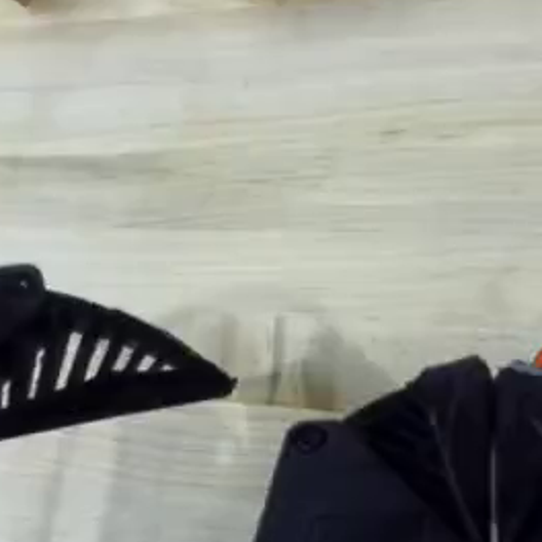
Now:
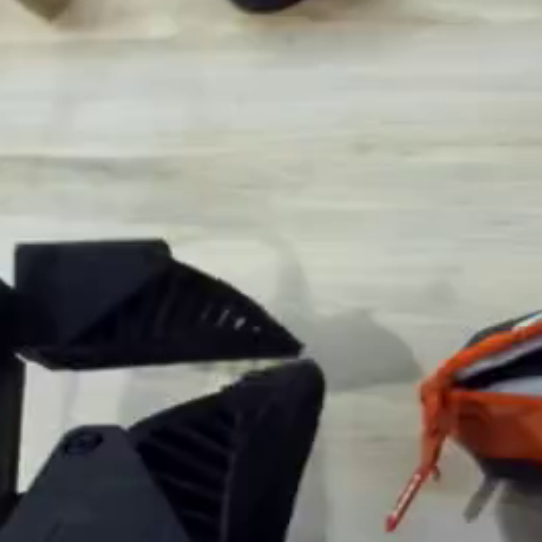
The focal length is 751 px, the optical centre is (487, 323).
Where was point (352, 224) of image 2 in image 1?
[384, 221]
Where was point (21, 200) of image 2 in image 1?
out of view
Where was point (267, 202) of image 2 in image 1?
[283, 198]
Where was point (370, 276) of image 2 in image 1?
[409, 280]
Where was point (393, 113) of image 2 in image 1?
[427, 91]
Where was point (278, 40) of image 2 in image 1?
[288, 13]
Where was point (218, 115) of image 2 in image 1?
[221, 102]
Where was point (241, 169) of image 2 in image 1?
[250, 162]
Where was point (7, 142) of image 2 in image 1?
out of view
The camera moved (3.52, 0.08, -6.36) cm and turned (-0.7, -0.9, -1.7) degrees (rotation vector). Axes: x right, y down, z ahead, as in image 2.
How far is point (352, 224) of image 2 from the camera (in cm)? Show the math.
Match in image 1: (384, 221)
Lens distortion: small
Without the rotation = (384, 221) rotated by (0.7, 0.9, 1.7) degrees = (399, 209)
Parallax in x = 399 - 352 = 47 px
Pixels from centre = 399 - 487 = -88 px
Depth = (focal length * move right - pixels from centre * move ahead) / parallax = (751 * 3.52 - (-88) * (-6.36)) / 47 = (2643.52 - 559.68) / 47 = 2083.84 / 47 = 44.3 cm
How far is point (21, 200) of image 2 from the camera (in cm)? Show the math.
Match in image 1: out of view, so can't triangulate
Depth by eye: about 53.3 cm
